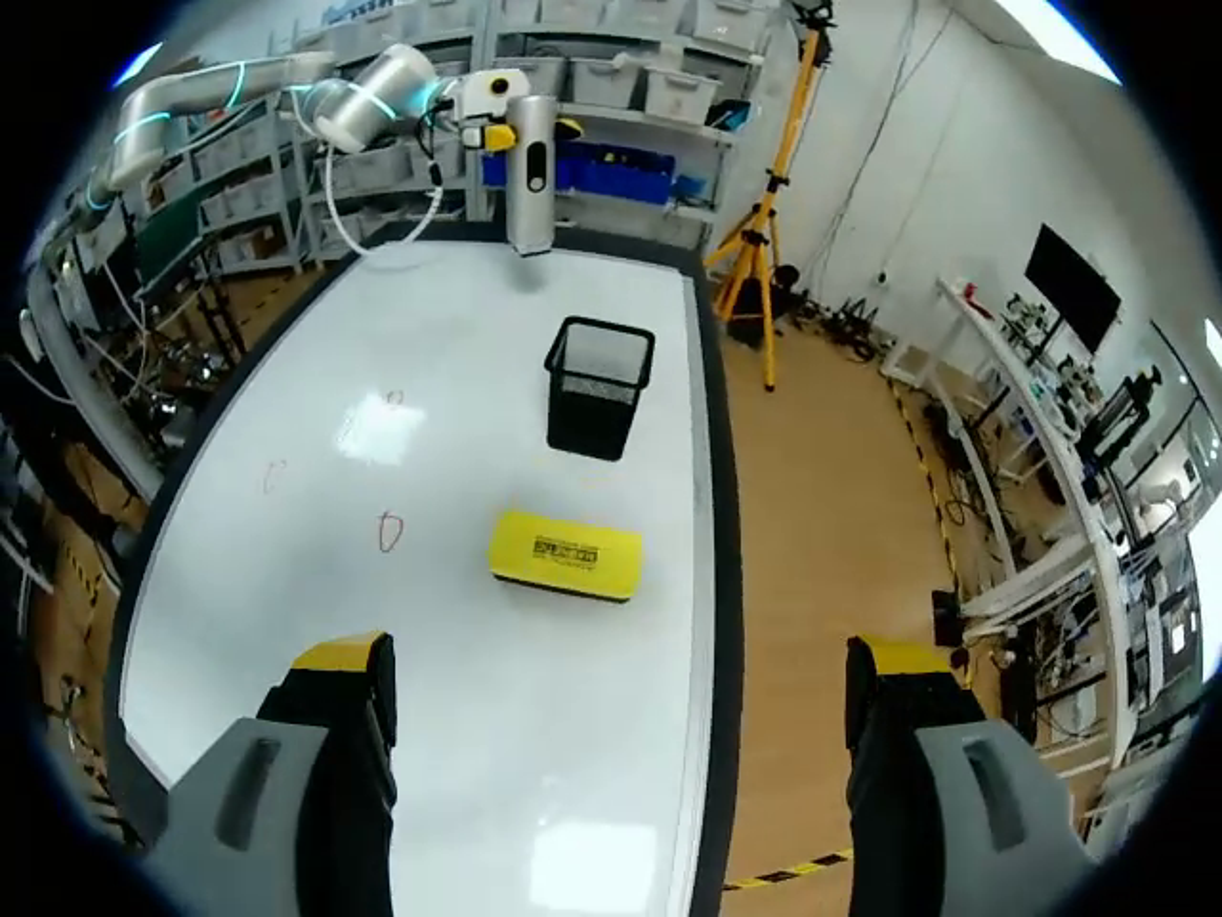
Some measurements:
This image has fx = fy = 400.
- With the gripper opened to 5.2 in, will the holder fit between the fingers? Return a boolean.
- True
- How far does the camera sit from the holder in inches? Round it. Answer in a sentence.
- Relative to the camera, the holder sits at a depth of 12 in.
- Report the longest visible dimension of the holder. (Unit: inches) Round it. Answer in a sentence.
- The longest visible dimension of the holder is 5 in.
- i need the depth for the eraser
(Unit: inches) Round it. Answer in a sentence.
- The distance from the camera to the eraser is 11 in.
